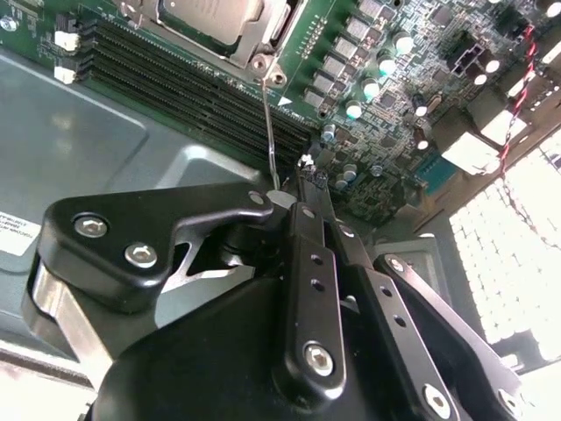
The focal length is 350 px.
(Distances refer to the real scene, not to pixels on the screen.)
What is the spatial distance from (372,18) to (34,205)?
6.90 inches

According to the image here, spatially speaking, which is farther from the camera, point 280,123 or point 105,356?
point 280,123

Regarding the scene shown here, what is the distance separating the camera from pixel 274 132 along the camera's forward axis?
0.212 meters

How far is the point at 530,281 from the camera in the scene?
0.445 ft

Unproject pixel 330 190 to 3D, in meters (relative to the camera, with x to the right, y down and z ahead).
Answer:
(0.035, -0.012, 0.239)

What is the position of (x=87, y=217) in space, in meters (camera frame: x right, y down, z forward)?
(-0.041, 0.002, 0.073)

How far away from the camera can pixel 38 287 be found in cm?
7.4

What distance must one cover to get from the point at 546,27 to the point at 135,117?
0.220 m

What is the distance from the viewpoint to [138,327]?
0.068 metres

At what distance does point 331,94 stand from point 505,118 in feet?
0.282

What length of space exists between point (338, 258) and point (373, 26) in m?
0.121

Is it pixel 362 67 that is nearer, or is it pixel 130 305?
pixel 130 305

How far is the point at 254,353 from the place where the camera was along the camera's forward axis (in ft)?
0.219

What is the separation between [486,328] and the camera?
14.4cm

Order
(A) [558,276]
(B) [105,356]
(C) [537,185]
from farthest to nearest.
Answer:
(C) [537,185] > (A) [558,276] > (B) [105,356]

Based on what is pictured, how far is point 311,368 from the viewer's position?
0.198 ft

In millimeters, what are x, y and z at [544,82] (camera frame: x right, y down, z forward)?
(124, -59, 160)

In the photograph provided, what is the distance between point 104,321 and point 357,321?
0.189 feet

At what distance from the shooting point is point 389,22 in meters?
0.165

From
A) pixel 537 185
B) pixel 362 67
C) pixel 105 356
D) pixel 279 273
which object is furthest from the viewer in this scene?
pixel 362 67

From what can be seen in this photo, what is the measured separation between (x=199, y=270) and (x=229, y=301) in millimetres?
30

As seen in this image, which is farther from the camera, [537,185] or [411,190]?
[411,190]

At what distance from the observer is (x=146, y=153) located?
0.203 metres
